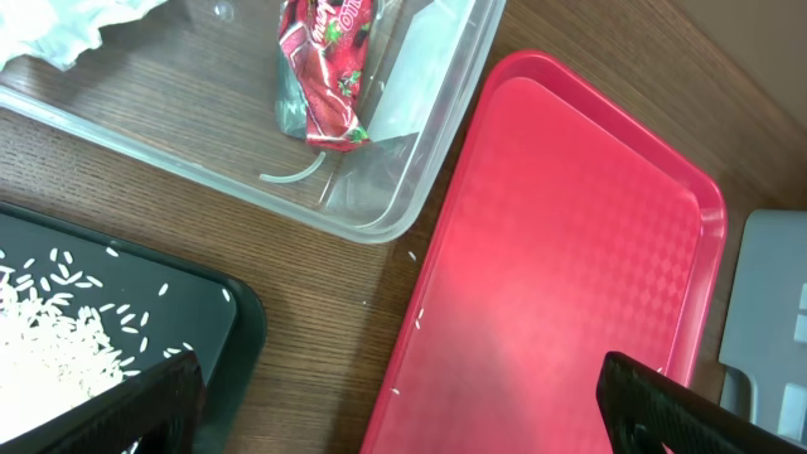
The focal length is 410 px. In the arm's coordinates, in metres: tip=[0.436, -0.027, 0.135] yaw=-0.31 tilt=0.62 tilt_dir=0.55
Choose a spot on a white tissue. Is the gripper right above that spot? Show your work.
White tissue: pixel (48, 27)
Spot straight below the gripper: (290, 288)
Error right in the image ≈ -0.096 m
Error up in the image ≈ 0.108 m
Image right, in the arm's axes = (cos(yaw), sin(yaw)) = (cos(-0.31), sin(-0.31)) = (0.952, -0.305)
Image up, in the arm's axes = (-sin(yaw), cos(yaw)) = (0.305, 0.952)
Move = error right × image right + error up × image up = -0.096 × (0.952, -0.305) + 0.108 × (0.305, 0.952) = (-0.058, 0.132) m
Target = tip + move = (0.436, -0.027) + (-0.058, 0.132) = (0.378, 0.105) m
Length of the move = √((-0.058)² + 0.132²) = 0.144 m
Lined up (within 0.02 m)? 0.144 ≥ 0.02, so no
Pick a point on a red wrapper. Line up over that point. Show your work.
Red wrapper: pixel (323, 25)
Spot straight below the gripper: (290, 288)
Error right in the image ≈ 0.009 m
Error up in the image ≈ 0.133 m
Image right, in the arm's axes = (cos(yaw), sin(yaw)) = (cos(-0.31), sin(-0.31)) = (0.952, -0.305)
Image up, in the arm's axes = (-sin(yaw), cos(yaw)) = (0.305, 0.952)
Move = error right × image right + error up × image up = 0.009 × (0.952, -0.305) + 0.133 × (0.305, 0.952) = (0.049, 0.124) m
Target = tip + move = (0.436, -0.027) + (0.049, 0.124) = (0.485, 0.097) m
Length of the move = √(0.049² + 0.124²) = 0.133 m
Already lined up (within 0.02 m)? 0.133 ≥ 0.02, so no
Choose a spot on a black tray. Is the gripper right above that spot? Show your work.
Black tray: pixel (228, 382)
Spot straight below the gripper: (290, 288)
Error right in the image ≈ -0.031 m
Error up in the image ≈ -0.047 m
Image right, in the arm's axes = (cos(yaw), sin(yaw)) = (cos(-0.31), sin(-0.31)) = (0.952, -0.305)
Image up, in the arm's axes = (-sin(yaw), cos(yaw)) = (0.305, 0.952)
Move = error right × image right + error up × image up = -0.031 × (0.952, -0.305) + (-0.047) × (0.305, 0.952) = (-0.044, -0.035) m
Target = tip + move = (0.436, -0.027) + (-0.044, -0.035) = (0.392, -0.062) m
Length of the move = √((-0.044)² + (-0.035)²) = 0.056 m
Lined up (within 0.02 m)? 0.056 ≥ 0.02, so no
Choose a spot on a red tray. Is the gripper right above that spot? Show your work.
Red tray: pixel (570, 269)
Spot straight below the gripper: (290, 288)
Error right in the image ≈ 0.212 m
Error up in the image ≈ 0.004 m
Image right, in the arm's axes = (cos(yaw), sin(yaw)) = (cos(-0.31), sin(-0.31)) = (0.952, -0.305)
Image up, in the arm's axes = (-sin(yaw), cos(yaw)) = (0.305, 0.952)
Move = error right × image right + error up × image up = 0.212 × (0.952, -0.305) + 0.004 × (0.305, 0.952) = (0.203, -0.061) m
Target = tip + move = (0.436, -0.027) + (0.203, -0.061) = (0.639, -0.088) m
Length of the move = √(0.203² + (-0.061)²) = 0.212 m
Lined up (within 0.02 m)? 0.212 ≥ 0.02, so no
